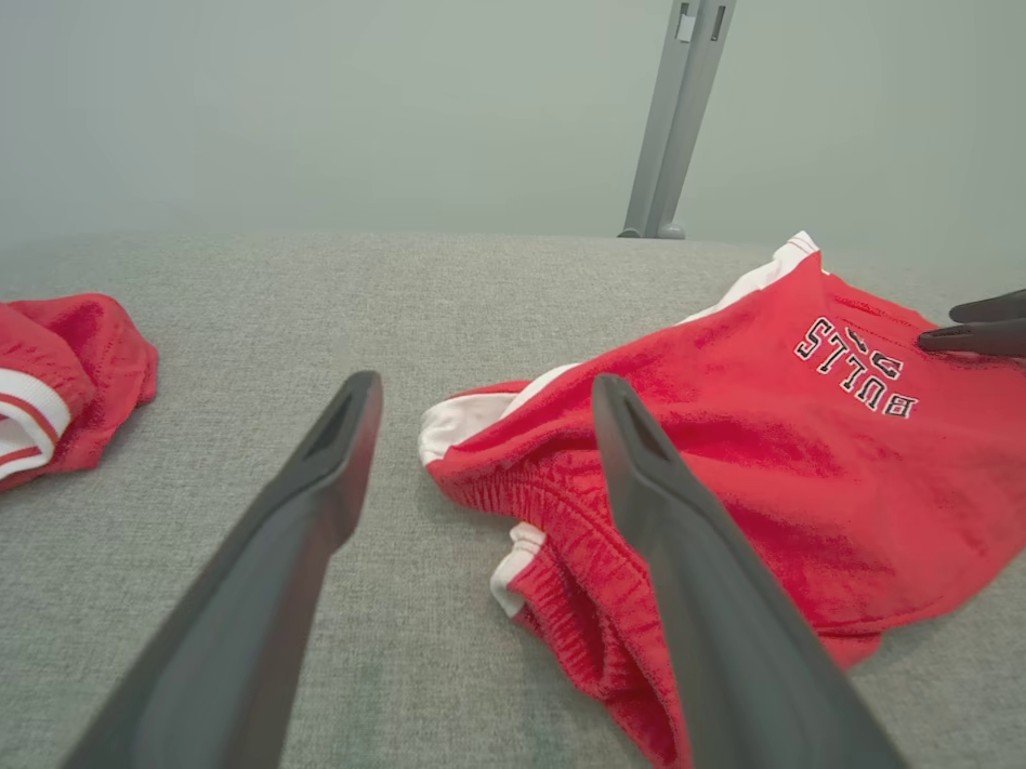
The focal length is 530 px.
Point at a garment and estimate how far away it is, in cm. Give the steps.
Pixel: (853, 486)
Edges: (682, 322), (875, 648)
Span in the image = √((875 - 682)² + (648 - 322)²) = 379 px
Real span ≈ 13.0 cm
Depth = focal length · real span / span in the image = 530 · 13.0 / 379 = 18.2 cm
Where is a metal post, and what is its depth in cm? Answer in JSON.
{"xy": [699, 42], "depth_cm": 58.9}
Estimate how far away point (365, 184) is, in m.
0.68
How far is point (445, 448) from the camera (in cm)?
19.0
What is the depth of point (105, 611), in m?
0.17
